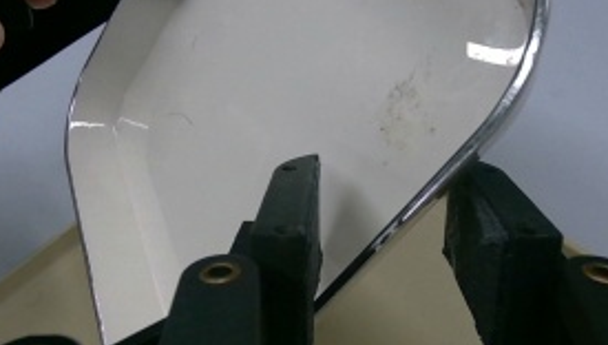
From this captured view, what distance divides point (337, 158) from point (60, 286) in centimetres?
20.8

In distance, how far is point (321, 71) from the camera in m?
0.15

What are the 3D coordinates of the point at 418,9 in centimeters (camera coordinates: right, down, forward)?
(2.8, -3.9, 11.2)

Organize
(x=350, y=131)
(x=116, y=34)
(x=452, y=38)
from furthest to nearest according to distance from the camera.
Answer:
(x=116, y=34) > (x=350, y=131) > (x=452, y=38)

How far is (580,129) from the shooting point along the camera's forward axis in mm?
227

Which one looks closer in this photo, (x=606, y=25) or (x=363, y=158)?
(x=363, y=158)

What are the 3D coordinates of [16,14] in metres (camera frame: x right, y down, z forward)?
(-0.114, -0.063, 0.201)

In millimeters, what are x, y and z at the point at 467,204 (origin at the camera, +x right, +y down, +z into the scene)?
(30, 6, 86)

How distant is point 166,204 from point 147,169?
0.072ft

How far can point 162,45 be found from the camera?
0.670 ft

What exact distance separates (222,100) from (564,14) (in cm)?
23.3

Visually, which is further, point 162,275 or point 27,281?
point 27,281

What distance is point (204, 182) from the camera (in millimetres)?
174

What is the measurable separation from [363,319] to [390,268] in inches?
0.99

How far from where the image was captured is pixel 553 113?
0.24 metres

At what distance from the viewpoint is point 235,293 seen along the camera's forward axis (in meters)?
0.07

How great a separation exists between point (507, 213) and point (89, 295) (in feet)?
0.78

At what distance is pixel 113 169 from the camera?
21.1 cm

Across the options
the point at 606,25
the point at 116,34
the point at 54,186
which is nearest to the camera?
the point at 116,34

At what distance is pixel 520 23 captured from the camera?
0.09 metres

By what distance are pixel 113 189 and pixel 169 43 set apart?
2.54 inches

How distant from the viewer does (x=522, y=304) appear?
7.1 cm

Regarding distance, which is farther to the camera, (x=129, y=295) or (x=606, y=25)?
(x=606, y=25)
